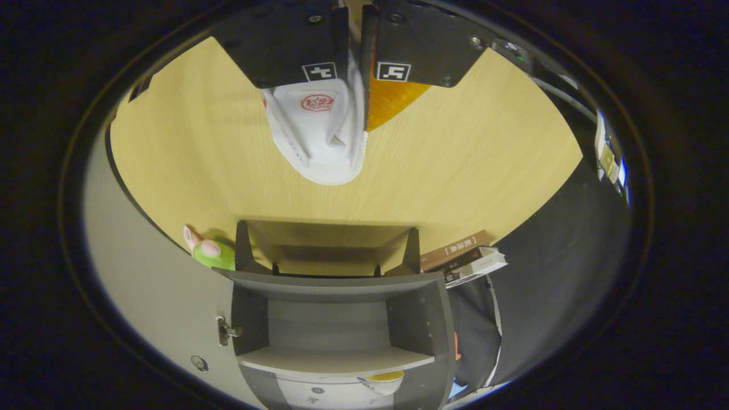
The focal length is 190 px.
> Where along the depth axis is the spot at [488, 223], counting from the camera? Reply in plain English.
From the lens, the spot at [488, 223] is about 39.9 centimetres away.
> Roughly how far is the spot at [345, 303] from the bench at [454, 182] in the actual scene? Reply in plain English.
The distance separating the spot at [345, 303] and the bench at [454, 182] is roughly 42.3 centimetres.
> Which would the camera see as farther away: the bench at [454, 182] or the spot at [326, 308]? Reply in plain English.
Between the bench at [454, 182] and the spot at [326, 308], the one lying at greater depth is the spot at [326, 308].
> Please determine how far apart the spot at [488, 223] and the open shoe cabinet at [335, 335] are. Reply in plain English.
The direct distance between the spot at [488, 223] and the open shoe cabinet at [335, 335] works out to 52.4 centimetres.
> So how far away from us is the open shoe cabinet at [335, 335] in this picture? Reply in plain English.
From the viewpoint of this photo, the open shoe cabinet at [335, 335] is 35.9 centimetres away.
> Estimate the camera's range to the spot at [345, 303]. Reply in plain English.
From the lens, the spot at [345, 303] is about 41.9 centimetres away.
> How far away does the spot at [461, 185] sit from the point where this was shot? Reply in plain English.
The spot at [461, 185] has a depth from the camera of 26.8 centimetres.
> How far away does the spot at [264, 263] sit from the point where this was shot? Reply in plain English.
In camera coordinates, the spot at [264, 263] has a depth of 49.5 centimetres.
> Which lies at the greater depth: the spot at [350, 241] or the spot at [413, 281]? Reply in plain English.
Of the pair the spot at [350, 241] and the spot at [413, 281], the one farther out is the spot at [350, 241].
